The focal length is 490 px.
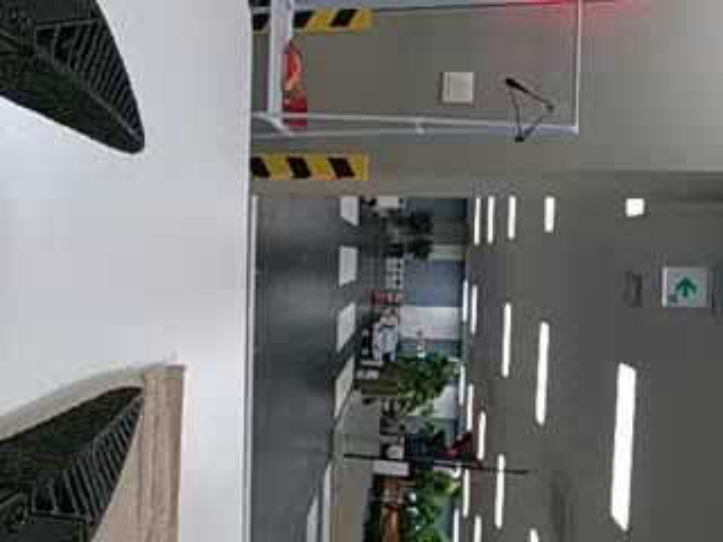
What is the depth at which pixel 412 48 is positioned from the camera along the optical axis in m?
2.06

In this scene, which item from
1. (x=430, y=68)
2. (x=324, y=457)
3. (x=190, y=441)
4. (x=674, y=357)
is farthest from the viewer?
(x=324, y=457)

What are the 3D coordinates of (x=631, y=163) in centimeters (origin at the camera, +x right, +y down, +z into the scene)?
(105.1, -42.0, 195.7)

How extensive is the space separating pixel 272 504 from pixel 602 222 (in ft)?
12.37

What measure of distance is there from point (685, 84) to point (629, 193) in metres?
0.64

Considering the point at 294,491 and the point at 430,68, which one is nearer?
the point at 430,68

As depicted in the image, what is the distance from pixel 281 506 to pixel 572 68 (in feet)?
12.51

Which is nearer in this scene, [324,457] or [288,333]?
[288,333]

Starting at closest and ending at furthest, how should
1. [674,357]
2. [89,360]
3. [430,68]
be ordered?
[89,360]
[430,68]
[674,357]

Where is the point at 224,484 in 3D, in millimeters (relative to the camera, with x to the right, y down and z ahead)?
(-159, 248, 558)

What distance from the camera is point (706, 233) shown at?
2973mm

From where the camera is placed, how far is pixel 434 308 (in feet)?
39.86

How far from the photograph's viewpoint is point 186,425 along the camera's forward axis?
1.518 ft

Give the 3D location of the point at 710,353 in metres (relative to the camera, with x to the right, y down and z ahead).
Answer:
(1.998, 0.473, 2.897)

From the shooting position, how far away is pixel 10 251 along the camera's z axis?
0.25 m

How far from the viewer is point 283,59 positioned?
6.157ft

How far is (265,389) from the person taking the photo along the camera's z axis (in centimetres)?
350.8

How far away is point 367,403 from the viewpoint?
31.465 ft

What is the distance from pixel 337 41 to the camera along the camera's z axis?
209.3 cm

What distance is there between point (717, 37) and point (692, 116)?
0.31 metres

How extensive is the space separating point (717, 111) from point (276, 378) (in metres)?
3.14

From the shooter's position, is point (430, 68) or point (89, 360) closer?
point (89, 360)

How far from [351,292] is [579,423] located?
4.21 metres
